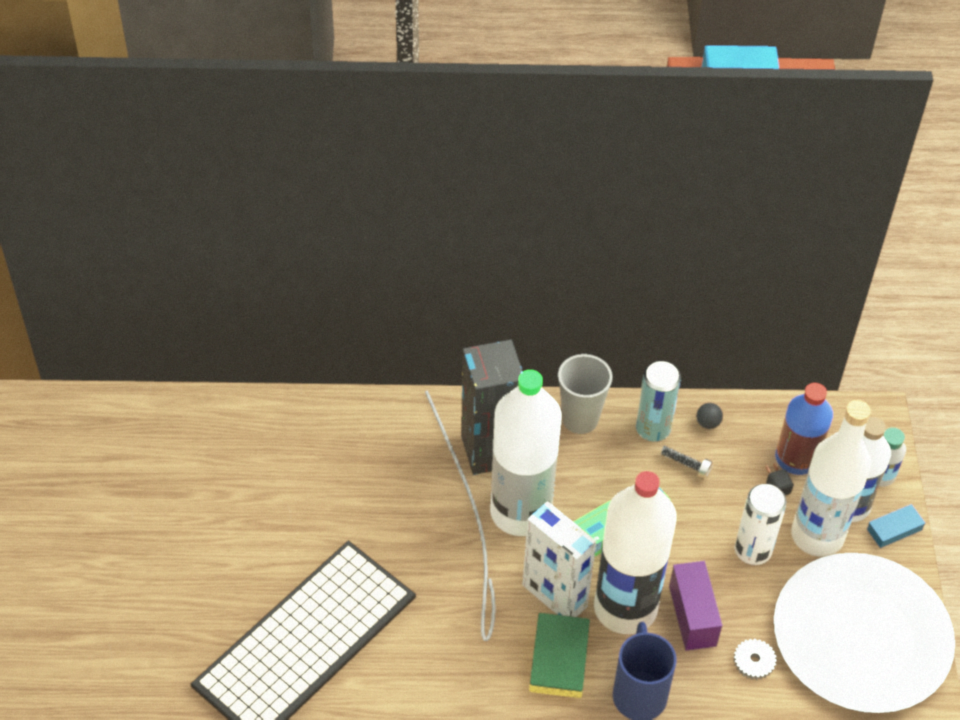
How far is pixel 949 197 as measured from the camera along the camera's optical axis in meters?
4.035

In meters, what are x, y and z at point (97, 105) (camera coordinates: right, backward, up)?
(-0.570, -2.584, 0.379)

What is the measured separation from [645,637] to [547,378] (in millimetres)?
923

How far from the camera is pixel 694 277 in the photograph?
9.494ft

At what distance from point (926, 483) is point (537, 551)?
1.485 meters

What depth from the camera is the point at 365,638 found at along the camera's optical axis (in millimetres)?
2344

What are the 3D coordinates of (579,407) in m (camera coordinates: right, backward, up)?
(0.144, -2.511, -0.069)

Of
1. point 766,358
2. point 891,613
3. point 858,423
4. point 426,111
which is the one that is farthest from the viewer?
point 766,358

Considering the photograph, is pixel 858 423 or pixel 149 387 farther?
pixel 149 387

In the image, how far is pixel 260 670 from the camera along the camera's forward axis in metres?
2.308

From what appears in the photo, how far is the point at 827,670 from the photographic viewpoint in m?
2.337

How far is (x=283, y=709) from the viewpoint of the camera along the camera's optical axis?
2275mm

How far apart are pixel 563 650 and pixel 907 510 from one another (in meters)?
0.551

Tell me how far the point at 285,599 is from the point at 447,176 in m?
0.728

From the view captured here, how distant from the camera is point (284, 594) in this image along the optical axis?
2399mm

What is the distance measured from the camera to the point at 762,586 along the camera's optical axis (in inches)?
95.38

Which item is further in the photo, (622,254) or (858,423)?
(622,254)
